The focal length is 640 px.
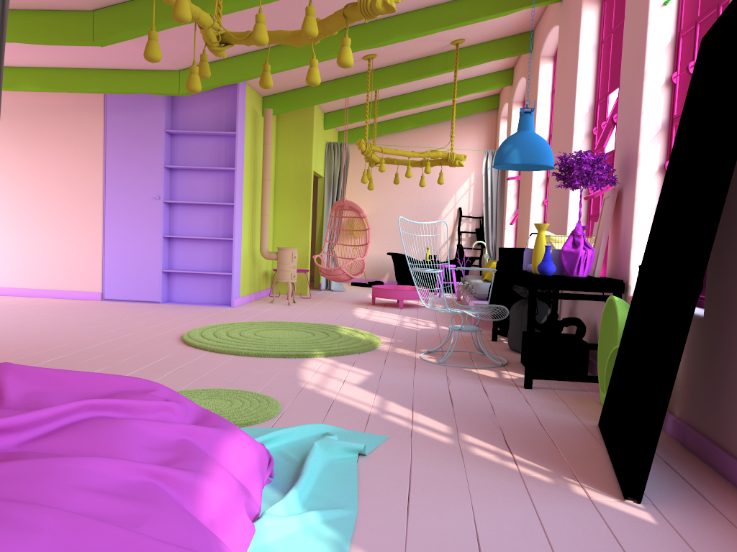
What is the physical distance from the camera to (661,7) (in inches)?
173

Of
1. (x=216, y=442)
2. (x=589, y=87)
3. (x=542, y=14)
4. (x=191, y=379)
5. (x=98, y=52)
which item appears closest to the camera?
(x=216, y=442)

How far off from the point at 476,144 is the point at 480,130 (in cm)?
31

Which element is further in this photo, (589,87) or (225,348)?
(589,87)

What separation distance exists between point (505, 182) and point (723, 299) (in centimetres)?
875

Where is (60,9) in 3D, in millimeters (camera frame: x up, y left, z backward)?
(2430, 2729, -5661)

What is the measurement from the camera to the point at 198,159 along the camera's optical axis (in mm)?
8768

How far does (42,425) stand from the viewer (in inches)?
79.1

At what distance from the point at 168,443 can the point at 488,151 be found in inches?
411

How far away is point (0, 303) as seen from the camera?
8.00 m

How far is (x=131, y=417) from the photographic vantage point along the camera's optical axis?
2278 millimetres

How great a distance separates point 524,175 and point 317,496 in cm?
776

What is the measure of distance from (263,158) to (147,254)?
2.13 metres

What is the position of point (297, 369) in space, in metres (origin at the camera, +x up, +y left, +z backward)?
(-0.66, 0.54, -4.89)

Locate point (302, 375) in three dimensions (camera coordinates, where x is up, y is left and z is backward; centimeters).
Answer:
(-68, 48, -470)

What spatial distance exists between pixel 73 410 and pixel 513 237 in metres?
10.1

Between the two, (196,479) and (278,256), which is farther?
(278,256)

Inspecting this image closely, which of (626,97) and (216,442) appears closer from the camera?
(216,442)

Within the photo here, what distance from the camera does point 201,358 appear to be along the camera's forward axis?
17.0 feet

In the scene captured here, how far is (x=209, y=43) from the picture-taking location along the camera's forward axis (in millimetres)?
4537

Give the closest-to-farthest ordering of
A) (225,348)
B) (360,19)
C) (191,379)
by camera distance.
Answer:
(360,19), (191,379), (225,348)

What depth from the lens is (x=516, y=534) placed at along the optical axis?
7.52 feet

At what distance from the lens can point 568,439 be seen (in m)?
3.43
